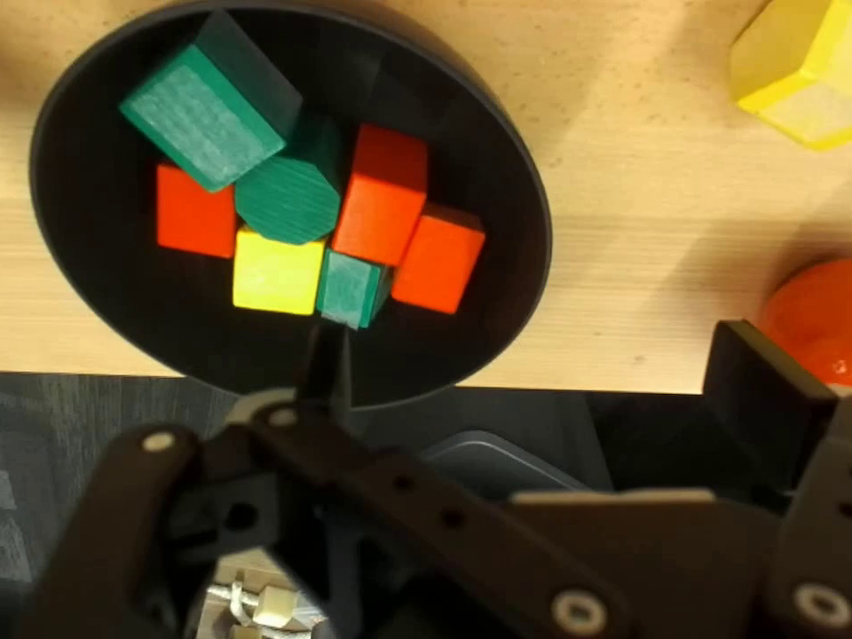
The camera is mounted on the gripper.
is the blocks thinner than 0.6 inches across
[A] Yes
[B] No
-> [B] No
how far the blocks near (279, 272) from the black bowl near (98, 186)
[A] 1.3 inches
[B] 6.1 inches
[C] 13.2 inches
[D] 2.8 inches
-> [D] 2.8 inches
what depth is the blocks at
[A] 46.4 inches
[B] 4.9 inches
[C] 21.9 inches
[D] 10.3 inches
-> [D] 10.3 inches
